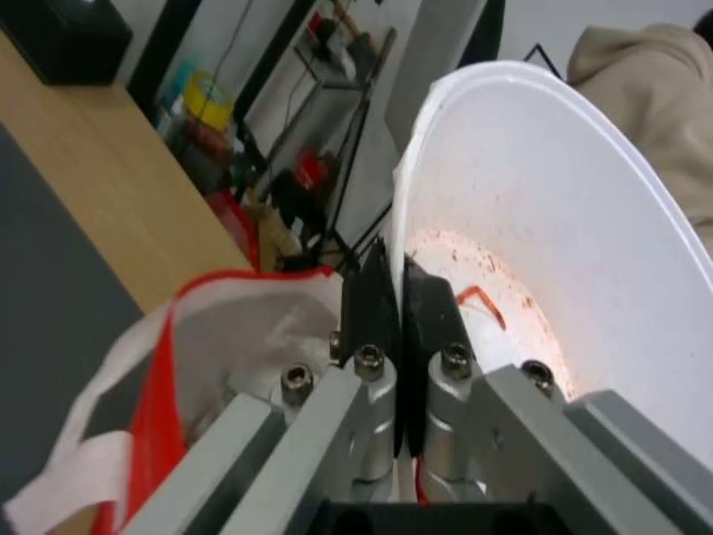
| range to point 430,408 (millimetres) | 90 |
| point 163,172 compared to the white plastic bowl @ 549,224, nearer | white plastic bowl @ 549,224 |
| point 21,109 distance to camera (millimetres) | 487 |
| greater camera distance (point 145,255, point 110,333) | point 145,255 |
